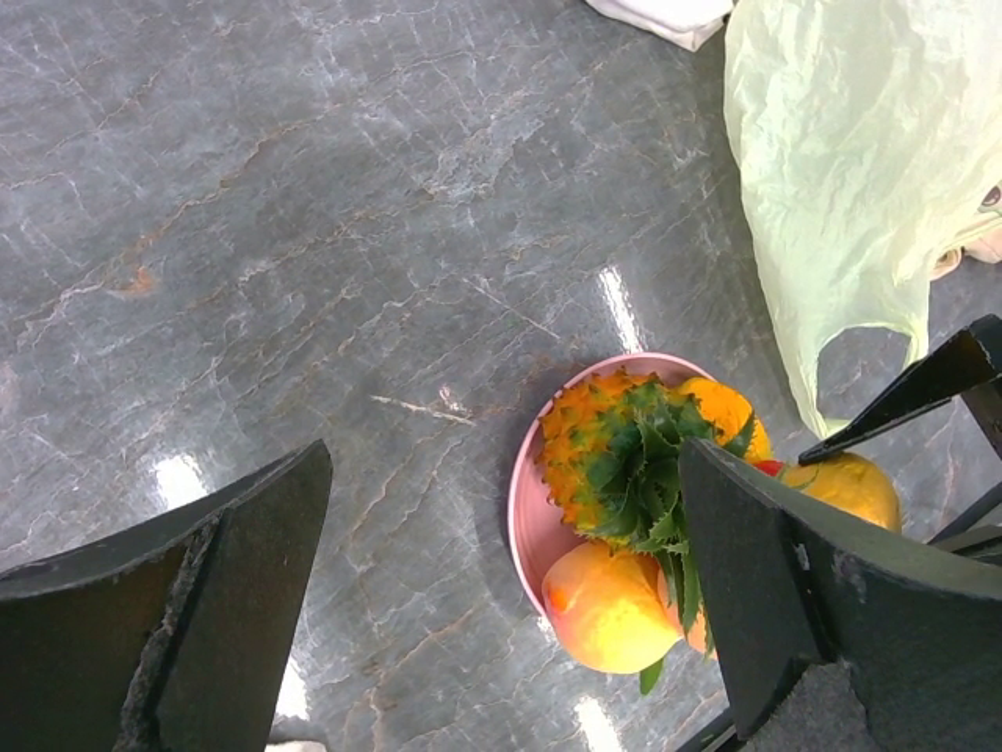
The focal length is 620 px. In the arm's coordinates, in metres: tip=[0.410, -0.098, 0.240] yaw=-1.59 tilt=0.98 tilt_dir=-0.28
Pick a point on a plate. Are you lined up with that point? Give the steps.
Plate: at (542, 527)
Spot straight below the gripper: (366, 427)
Gap right in the picture ≈ 0.111 m
Gap up in the picture ≈ -0.065 m
Picture right, in the arm's axes = (cos(yaw), sin(yaw)) = (cos(-1.59), sin(-1.59)) = (-0.019, -1.000)
Picture up, in the arm's axes = (-sin(yaw), cos(yaw)) = (1.000, -0.019)
Move = gap right × picture right + gap up × picture up = 0.111 × (-0.019, -1.000) + (-0.065) × (1.000, -0.019) = (-0.067, -0.110) m
New position = tip + move = (0.410, -0.098) + (-0.067, -0.110) = (0.343, -0.208) m
Length of the move = √((-0.067)² + (-0.110)²) = 0.129 m
Lined up (within 0.02 m)? 0.129 ≥ 0.02, so no
